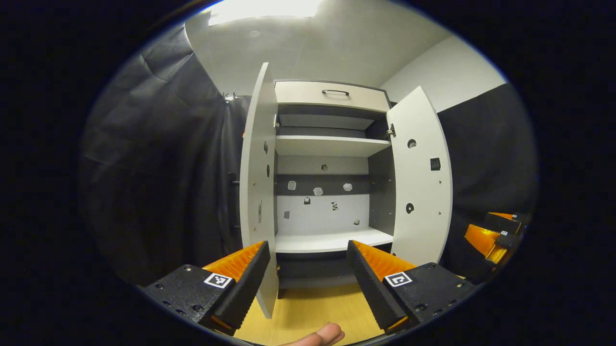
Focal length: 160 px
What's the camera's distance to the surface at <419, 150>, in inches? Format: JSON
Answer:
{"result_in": 15.5}
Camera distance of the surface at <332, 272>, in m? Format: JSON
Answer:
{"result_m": 0.583}
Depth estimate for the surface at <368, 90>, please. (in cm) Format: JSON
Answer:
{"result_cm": 57.9}
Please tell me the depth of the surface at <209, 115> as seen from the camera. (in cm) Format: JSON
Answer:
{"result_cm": 72.7}
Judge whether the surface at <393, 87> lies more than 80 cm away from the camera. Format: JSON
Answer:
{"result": true}
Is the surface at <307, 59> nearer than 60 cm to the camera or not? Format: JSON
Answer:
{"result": false}
